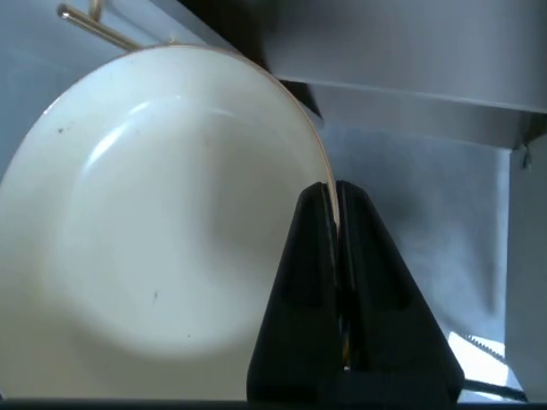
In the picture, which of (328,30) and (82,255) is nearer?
(82,255)

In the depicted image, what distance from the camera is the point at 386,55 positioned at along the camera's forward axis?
0.460 metres

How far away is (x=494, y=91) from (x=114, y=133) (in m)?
0.410

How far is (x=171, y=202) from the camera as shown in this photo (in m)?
0.176

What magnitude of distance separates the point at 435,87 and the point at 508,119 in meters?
0.280

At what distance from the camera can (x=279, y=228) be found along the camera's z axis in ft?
0.506

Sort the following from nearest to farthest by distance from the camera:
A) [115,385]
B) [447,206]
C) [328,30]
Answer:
1. [115,385]
2. [328,30]
3. [447,206]

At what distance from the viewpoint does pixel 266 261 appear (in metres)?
0.156

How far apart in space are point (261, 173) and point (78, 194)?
9.0 centimetres

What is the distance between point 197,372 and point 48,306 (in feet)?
0.239

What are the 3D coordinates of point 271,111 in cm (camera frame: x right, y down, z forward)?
(0.0, -3.8, 15.1)

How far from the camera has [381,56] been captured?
0.463 metres

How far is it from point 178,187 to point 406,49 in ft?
1.285

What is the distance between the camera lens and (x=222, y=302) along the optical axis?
0.530ft

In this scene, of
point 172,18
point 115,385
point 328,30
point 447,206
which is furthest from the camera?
point 447,206

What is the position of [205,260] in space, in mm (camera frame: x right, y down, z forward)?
(-29, 24, 167)

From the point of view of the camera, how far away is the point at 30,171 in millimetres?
172

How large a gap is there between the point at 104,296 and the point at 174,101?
0.094 metres

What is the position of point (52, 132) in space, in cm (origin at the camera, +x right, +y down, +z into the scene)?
(-9.6, -3.2, 17.2)

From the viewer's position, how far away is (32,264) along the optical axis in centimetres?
17.2

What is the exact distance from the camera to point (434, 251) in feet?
2.641

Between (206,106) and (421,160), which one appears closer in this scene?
(206,106)
